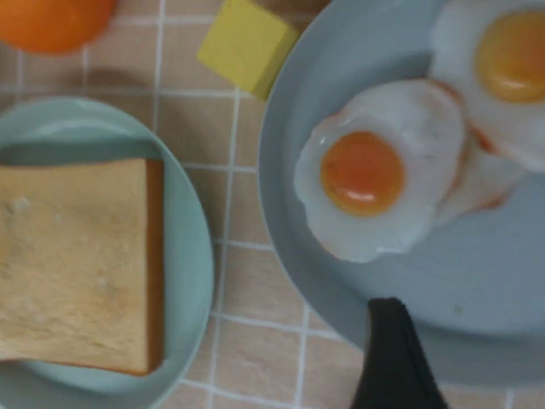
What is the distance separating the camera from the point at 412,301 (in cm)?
23.4

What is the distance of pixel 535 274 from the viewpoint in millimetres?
217

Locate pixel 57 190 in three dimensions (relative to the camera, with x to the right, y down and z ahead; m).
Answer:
(-0.116, -0.008, 0.281)

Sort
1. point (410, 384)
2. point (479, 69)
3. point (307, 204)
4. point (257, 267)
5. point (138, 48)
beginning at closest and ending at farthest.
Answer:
1. point (410, 384)
2. point (479, 69)
3. point (307, 204)
4. point (257, 267)
5. point (138, 48)

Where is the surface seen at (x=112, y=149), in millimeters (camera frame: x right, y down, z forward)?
(-89, -30, 287)

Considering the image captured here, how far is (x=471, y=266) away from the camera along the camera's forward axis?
226 mm

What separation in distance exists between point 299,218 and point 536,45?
12.3 cm

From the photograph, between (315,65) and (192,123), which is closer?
(315,65)

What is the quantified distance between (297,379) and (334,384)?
1.9 centimetres

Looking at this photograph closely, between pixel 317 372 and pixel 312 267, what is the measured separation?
0.053 m

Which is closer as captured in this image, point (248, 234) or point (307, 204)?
point (307, 204)

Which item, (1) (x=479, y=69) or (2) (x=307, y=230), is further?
(2) (x=307, y=230)

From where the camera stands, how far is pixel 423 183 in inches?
8.60

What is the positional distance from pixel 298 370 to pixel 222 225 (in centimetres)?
8.3

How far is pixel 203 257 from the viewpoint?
262 mm

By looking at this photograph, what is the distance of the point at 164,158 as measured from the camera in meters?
0.272

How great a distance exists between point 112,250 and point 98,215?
0.020 metres

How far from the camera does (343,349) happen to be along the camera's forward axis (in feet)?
0.809

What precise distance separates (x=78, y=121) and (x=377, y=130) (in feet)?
0.555

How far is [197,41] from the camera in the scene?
0.905 feet

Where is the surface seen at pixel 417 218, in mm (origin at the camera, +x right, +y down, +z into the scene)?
(63, 6, 222)

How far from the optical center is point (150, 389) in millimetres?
272

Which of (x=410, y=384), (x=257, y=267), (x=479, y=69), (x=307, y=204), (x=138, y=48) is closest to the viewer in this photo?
(x=410, y=384)
